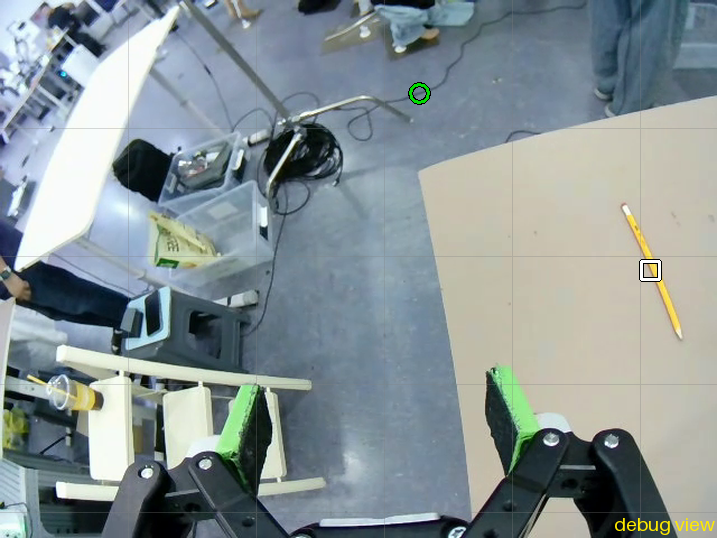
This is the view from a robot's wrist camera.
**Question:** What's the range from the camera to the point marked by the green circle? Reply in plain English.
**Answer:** 182.3 centimetres.

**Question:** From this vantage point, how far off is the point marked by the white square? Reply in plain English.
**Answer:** 39.1 centimetres, roughly.

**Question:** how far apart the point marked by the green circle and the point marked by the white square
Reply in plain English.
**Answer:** Estimated: 167.7 centimetres.

